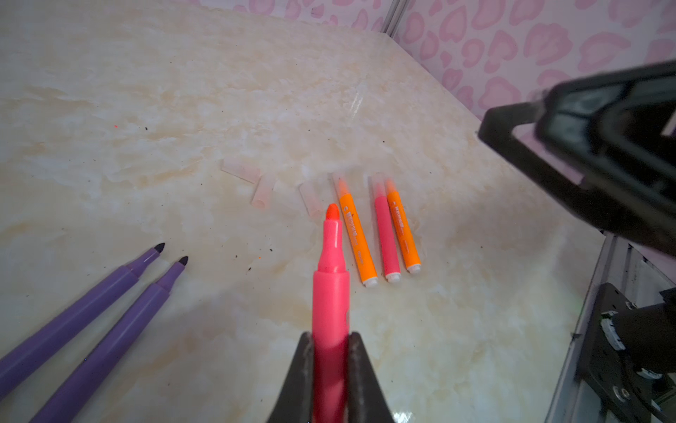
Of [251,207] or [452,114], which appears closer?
[251,207]

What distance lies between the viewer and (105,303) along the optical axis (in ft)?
0.499

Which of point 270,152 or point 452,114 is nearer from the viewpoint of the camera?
point 270,152

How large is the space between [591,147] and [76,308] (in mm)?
248

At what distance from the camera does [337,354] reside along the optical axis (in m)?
0.077

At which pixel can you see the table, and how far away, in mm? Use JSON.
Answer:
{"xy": [183, 92], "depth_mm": 289}

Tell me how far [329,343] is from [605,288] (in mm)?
499

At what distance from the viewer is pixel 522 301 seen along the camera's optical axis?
0.292 m

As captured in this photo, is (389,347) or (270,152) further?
(270,152)

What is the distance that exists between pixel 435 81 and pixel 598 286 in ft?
1.674

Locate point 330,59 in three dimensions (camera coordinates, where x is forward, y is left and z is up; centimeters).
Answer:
(48.1, -0.3, 28.9)

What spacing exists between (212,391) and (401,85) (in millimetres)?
578

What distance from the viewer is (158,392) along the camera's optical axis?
0.472 feet

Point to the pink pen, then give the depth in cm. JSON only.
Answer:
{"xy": [330, 293], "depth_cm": 8.2}

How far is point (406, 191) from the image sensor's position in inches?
12.98

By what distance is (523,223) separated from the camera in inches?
15.29

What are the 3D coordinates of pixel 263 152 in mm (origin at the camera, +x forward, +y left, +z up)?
(280, 77, 65)

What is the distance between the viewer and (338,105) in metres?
0.394

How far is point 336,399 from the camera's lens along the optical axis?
6.9 cm
